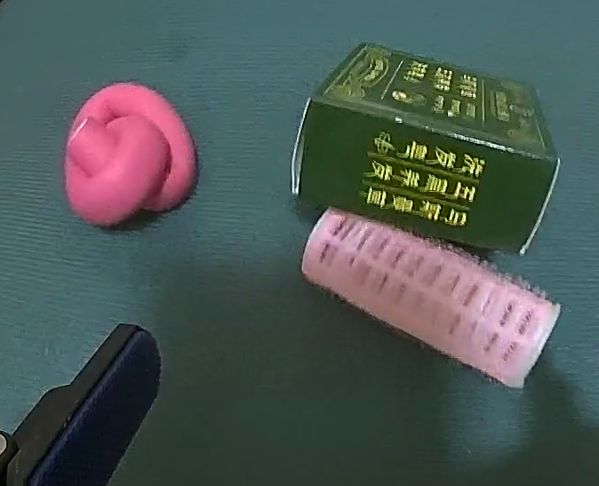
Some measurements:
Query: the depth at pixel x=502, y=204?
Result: 5.3 inches
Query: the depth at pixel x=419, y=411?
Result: 5.9 inches
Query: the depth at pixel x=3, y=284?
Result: 7.0 inches
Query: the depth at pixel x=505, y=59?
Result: 7.9 inches
